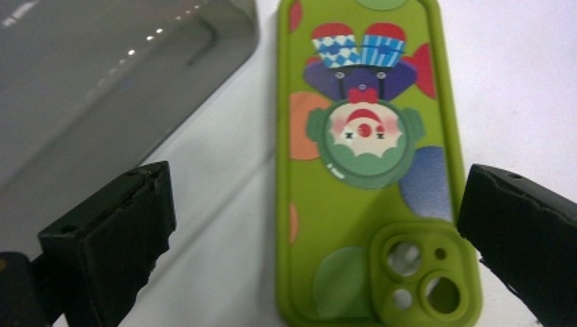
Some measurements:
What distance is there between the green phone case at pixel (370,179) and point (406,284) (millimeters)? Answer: Approx. 41mm.
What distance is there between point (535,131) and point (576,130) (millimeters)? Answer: Approx. 18mm.
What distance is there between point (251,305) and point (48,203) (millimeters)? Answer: Approx. 98mm.
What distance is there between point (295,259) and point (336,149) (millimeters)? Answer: Approx. 47mm.
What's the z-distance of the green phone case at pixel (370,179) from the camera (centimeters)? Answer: Approx. 11.8cm.
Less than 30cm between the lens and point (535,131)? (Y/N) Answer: Y.
